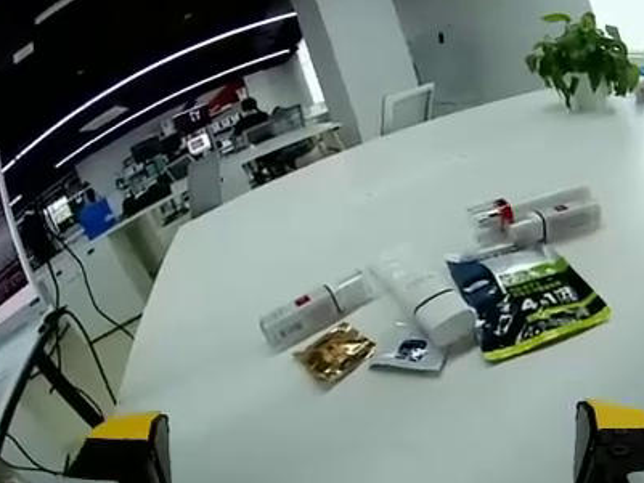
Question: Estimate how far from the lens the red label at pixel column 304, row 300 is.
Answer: Its depth is about 342 mm.

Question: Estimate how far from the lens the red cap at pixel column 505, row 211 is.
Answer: Its depth is about 368 mm.

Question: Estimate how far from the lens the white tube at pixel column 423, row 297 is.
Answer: Its depth is about 289 mm.

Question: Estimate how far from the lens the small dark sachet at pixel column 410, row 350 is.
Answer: Its depth is about 275 mm.

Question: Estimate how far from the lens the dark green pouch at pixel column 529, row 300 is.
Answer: Its depth is about 275 mm.

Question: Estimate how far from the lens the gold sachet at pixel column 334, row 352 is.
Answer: Its depth is about 300 mm.

